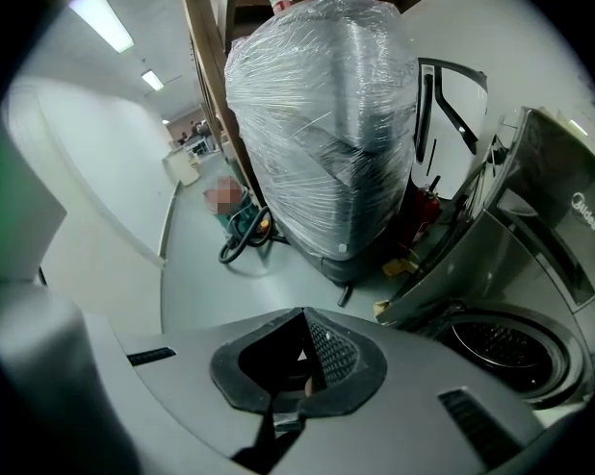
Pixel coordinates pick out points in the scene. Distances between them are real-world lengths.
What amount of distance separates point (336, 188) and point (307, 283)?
0.593 meters

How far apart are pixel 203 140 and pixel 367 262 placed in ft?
19.245

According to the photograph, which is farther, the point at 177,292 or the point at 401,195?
the point at 177,292

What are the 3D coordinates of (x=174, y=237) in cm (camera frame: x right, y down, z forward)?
(-145.1, 0.5, 143.4)

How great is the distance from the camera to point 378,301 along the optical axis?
0.657 m

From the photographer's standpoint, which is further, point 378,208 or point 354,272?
point 354,272

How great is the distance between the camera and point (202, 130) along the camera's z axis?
367.5 centimetres

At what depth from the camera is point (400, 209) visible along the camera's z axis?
657mm

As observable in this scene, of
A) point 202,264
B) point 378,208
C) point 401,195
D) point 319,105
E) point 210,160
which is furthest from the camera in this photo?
point 210,160

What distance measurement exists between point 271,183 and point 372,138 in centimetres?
43.3

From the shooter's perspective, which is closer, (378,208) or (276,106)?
(276,106)

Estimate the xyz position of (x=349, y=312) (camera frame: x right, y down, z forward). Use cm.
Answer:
(26.1, 38.1, 67.0)

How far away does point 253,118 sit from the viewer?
404 millimetres

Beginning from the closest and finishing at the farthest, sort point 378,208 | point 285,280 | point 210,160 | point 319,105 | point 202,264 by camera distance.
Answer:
point 319,105 → point 378,208 → point 285,280 → point 202,264 → point 210,160

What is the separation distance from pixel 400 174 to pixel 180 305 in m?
1.517

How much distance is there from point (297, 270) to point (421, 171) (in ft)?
3.304

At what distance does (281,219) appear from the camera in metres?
0.789

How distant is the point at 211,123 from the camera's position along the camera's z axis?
6.193 feet

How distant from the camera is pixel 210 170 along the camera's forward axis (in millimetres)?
2727

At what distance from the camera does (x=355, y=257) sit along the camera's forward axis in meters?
0.601

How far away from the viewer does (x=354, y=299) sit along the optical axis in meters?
0.699

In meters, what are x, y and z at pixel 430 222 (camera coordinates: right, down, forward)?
(0.656, -0.074, 0.563)

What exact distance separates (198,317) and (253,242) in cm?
65.1
